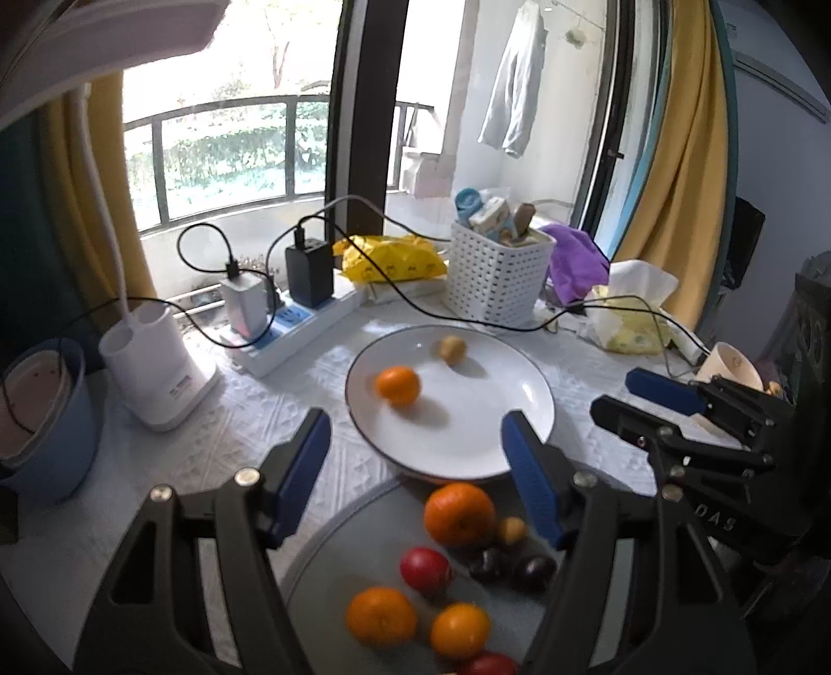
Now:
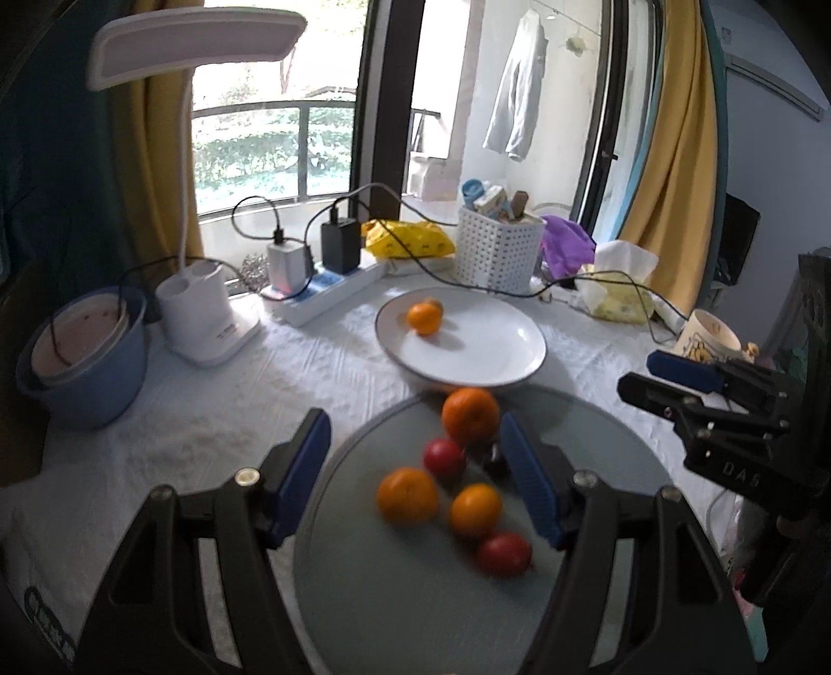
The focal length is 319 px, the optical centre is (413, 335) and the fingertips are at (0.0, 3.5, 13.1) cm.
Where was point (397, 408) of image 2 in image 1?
[372, 495]
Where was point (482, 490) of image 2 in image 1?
[469, 613]
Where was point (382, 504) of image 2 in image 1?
[354, 630]
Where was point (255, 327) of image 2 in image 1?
[212, 378]
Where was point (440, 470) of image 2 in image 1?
[421, 586]
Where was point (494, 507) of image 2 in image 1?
[481, 629]
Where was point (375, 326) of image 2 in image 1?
[346, 385]
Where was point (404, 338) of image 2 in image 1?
[377, 411]
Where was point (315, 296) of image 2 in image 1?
[279, 339]
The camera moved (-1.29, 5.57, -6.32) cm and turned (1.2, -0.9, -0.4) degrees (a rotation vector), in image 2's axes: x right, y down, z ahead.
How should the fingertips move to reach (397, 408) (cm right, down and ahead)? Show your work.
Match in image 1: (372, 495)
Lens distortion: too large to triangulate
Depth: about 26.5 cm
Right of the camera: about -1.4 cm
Down from the camera: about 6.3 cm
Offset = (right, down, depth) - fingertips = (-1.4, 6.3, 26.5) - (0.0, 3.5, 13.1) = (-1.4, 2.8, 13.4) cm
Would closing now pinch that exact spot? no
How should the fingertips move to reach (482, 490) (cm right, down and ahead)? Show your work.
Match in image 1: (469, 613)
Lens distortion: too large to triangulate
Depth: about 17.9 cm
Right of the camera: about 4.3 cm
Down from the camera: about 9.7 cm
Offset = (right, down, depth) - fingertips = (4.3, 9.7, 17.9) - (0.0, 3.5, 13.1) = (4.3, 6.2, 4.8) cm
Would closing now pinch that exact spot? no
